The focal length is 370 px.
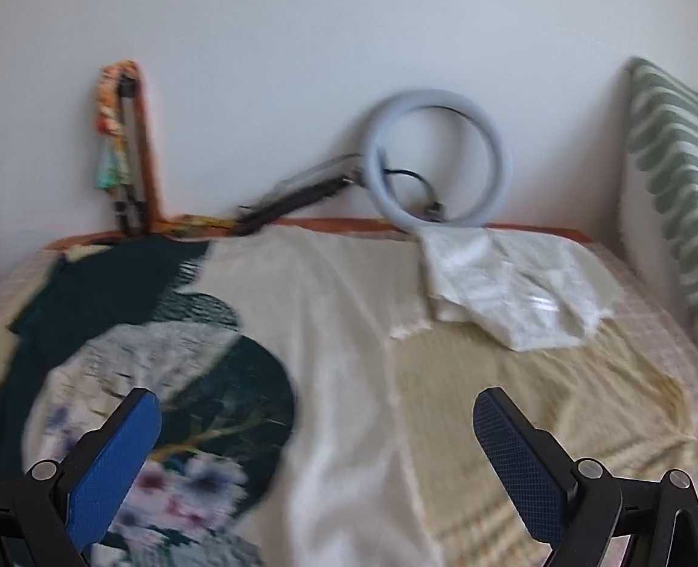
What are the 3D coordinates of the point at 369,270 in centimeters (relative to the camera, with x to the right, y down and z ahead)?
(2.8, -1.7, 49.6)

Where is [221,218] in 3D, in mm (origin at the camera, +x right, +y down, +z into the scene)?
(-237, -123, 659)

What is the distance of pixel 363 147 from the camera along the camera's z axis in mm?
570

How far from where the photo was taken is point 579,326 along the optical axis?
1.224 ft

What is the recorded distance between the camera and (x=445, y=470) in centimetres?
26.6

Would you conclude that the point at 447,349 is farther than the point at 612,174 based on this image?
No

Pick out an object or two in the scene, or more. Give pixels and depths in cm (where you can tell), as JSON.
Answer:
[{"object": "crumpled white garment", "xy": [506, 286], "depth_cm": 42.1}, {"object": "ring light", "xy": [437, 165]}]

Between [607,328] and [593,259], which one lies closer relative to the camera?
[607,328]

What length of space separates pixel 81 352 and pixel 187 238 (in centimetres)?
30.0

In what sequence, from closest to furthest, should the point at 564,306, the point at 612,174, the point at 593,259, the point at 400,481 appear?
1. the point at 400,481
2. the point at 564,306
3. the point at 593,259
4. the point at 612,174

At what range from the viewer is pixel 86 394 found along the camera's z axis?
305 mm

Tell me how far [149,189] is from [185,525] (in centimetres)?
55.2

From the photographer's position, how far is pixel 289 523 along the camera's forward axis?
0.736 feet

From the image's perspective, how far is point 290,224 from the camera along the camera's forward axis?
2.097 feet

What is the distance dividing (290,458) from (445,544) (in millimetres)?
141

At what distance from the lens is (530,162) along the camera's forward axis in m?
0.621

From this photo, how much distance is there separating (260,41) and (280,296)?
0.411 metres

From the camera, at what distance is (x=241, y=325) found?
41.0cm
